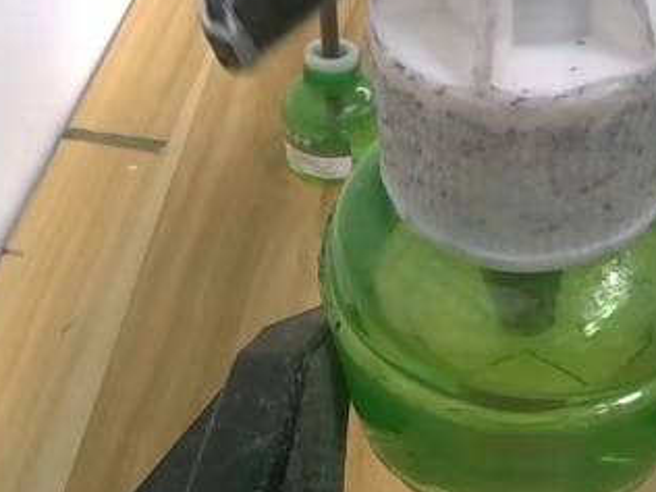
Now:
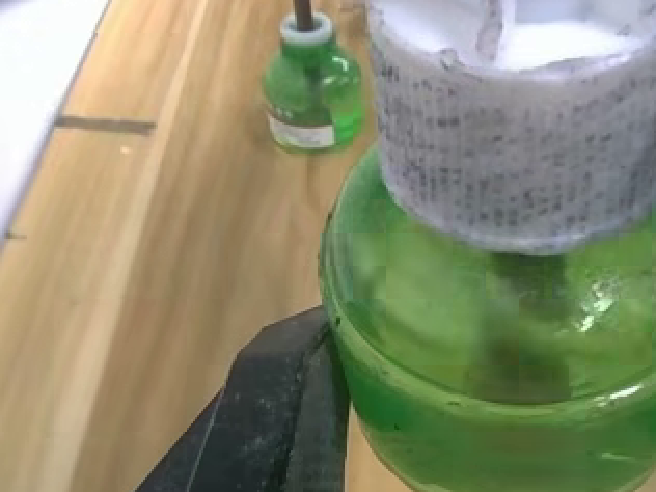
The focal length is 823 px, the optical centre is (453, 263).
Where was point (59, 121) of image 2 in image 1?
[65, 133]
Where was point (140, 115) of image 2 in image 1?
[150, 132]
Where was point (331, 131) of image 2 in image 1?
[349, 162]
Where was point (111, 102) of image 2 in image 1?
[121, 117]
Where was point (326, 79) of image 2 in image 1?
[348, 108]
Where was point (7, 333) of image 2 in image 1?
out of view
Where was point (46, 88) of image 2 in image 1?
[56, 98]
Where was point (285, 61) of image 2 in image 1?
[306, 87]
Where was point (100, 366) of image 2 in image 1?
[92, 397]
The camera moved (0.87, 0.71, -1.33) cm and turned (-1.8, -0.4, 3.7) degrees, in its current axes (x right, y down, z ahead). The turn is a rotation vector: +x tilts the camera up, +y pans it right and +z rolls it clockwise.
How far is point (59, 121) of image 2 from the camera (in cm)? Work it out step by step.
Same point in image 1: (65, 133)
Lens distortion: small
Without the rotation = (65, 133) rotated by (1.8, 0.4, -3.7) degrees = (62, 132)
Parallax in y = 132 - 121 = 11 px
Pixels from centre = 132 - 263 = -131 px
Depth = (focal length · move down - pixels from centre · move ahead) / parallax = (823 · 0.71 - (-131) · (-1.33)) / 11 = (584.33 - 174.23) / 11 = 410.1 / 11 = 37.3 cm
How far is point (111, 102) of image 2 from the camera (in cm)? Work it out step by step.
Same point in image 1: (121, 117)
Lens distortion: small
Without the rotation = (121, 117) rotated by (1.8, 0.4, -3.7) degrees = (116, 112)
Parallax in y = 112 - 102 = 10 px
Pixels from centre = 112 - 263 = -151 px
Depth = (focal length · move down - pixels from centre · move ahead) / parallax = (823 · 0.71 - (-151) · (-1.33)) / 10 = (584.33 - 200.83) / 10 = 383.5 / 10 = 38.4 cm
